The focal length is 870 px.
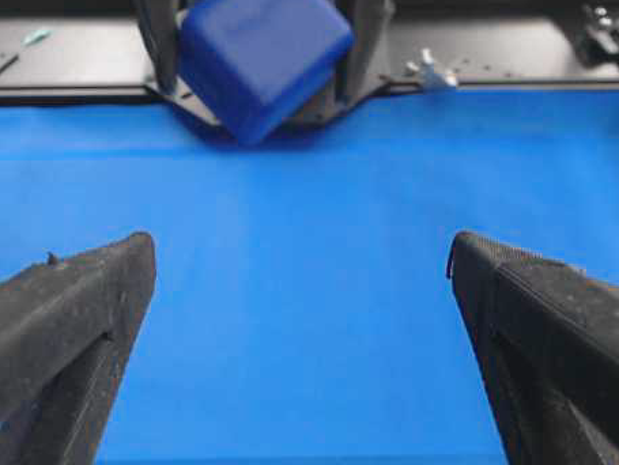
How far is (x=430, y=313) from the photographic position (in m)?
0.538

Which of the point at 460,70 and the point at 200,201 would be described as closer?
the point at 200,201

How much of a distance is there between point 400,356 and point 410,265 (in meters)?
0.074

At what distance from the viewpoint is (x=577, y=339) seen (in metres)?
0.107

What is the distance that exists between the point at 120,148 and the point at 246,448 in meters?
0.269

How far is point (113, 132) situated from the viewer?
64.8 cm

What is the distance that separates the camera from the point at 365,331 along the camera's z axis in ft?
1.727

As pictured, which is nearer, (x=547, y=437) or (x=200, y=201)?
(x=547, y=437)

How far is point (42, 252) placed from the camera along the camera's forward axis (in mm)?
564

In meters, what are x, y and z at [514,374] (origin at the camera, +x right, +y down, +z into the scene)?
(0.033, 0.023, 0.139)

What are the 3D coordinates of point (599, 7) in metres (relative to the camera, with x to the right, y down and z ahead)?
(0.270, -0.210, 0.810)

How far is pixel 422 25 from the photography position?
2.555 ft

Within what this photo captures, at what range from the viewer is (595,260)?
574 millimetres

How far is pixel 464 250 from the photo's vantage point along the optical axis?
15.6 centimetres

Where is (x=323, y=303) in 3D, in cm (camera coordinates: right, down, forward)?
(0.8, 4.4, 54.0)

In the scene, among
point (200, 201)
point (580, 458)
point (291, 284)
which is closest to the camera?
point (580, 458)

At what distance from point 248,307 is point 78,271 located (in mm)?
404

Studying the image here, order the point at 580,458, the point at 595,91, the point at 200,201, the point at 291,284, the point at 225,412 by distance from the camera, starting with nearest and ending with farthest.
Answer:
the point at 580,458
the point at 225,412
the point at 291,284
the point at 200,201
the point at 595,91

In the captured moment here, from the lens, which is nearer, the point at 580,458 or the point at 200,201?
the point at 580,458

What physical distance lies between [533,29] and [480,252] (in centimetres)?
68.2

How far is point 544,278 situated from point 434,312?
0.413m

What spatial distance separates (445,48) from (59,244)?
377mm

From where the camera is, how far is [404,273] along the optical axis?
0.560m
